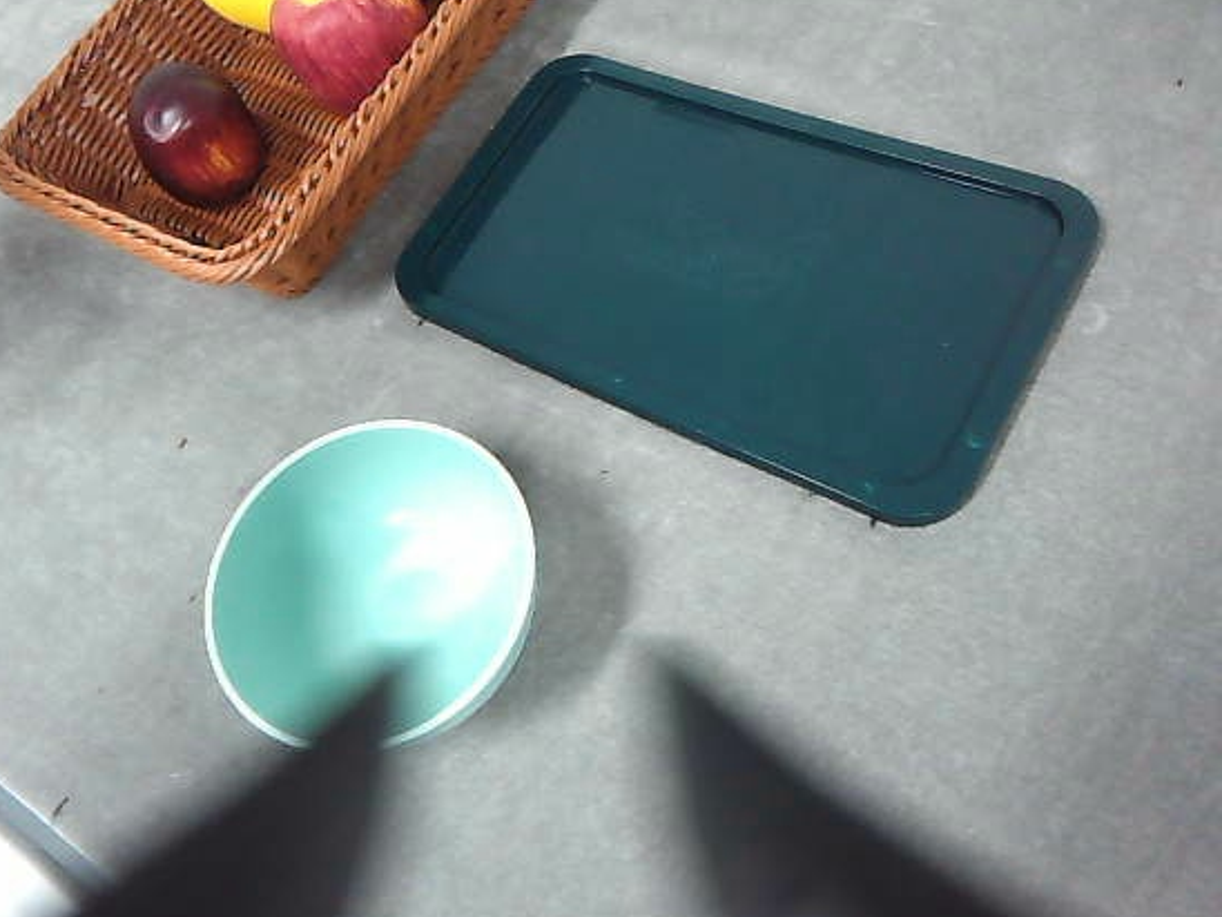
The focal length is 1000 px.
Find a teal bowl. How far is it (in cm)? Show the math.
Location: (377, 556)
Endpoints: (370, 422), (370, 681)
Size in the image = 681 − 422 = 259 px
Physical size ≈ 10.0 cm
Distance from the camera = focal length × physical size ÷ size in the image = 1000 × 10.0 ÷ 259 = 38.6 cm
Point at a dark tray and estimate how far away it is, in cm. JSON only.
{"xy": [828, 300], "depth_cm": 41.1}
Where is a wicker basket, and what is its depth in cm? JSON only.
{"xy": [65, 159], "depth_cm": 52.1}
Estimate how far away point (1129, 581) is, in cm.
33.9
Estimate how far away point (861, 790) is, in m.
0.329
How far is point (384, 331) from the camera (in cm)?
46.6
